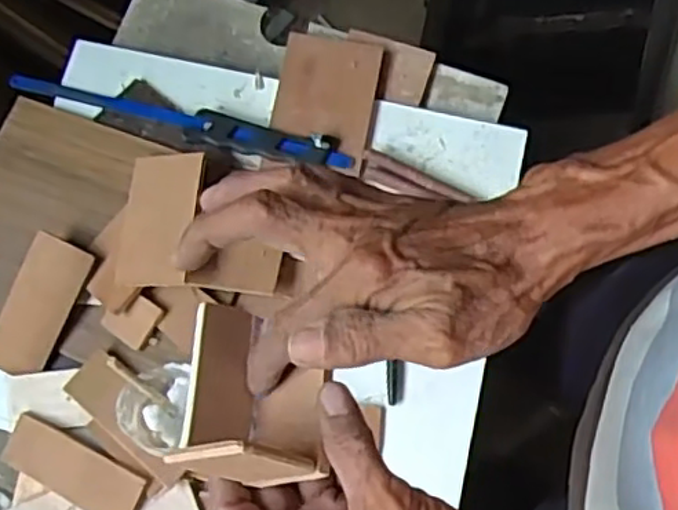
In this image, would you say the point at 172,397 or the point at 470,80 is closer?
the point at 172,397

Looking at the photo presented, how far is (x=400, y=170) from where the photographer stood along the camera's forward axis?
0.647 meters

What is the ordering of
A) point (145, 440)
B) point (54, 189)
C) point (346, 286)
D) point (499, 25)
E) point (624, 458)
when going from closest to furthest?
1. point (346, 286)
2. point (624, 458)
3. point (145, 440)
4. point (54, 189)
5. point (499, 25)

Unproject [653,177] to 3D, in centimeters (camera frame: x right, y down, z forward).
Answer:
(12.9, -3.2, 32.8)

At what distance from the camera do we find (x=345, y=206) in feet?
1.217

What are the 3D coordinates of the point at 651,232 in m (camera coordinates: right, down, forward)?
(0.130, -0.009, 0.334)

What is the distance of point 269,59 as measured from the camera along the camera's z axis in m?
0.696

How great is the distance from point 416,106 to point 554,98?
68.1 cm

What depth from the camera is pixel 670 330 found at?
17.31 inches

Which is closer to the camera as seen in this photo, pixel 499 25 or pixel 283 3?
pixel 499 25

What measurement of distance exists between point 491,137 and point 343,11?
0.742 metres

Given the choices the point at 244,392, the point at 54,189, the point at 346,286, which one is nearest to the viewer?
the point at 346,286

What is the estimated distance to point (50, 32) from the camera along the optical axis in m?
0.999

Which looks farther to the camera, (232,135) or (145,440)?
(232,135)

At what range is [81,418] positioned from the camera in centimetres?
59.5

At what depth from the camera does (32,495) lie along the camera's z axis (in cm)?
59.1

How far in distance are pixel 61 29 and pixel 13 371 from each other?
57.4 centimetres

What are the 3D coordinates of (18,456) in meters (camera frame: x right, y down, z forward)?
(-0.239, 0.150, 0.591)

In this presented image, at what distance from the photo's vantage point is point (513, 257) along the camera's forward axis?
0.339 metres

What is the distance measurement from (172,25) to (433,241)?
45.2cm

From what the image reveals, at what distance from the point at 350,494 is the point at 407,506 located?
2.8 centimetres

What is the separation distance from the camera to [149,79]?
67.8 cm

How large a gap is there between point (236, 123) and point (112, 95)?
0.378 ft
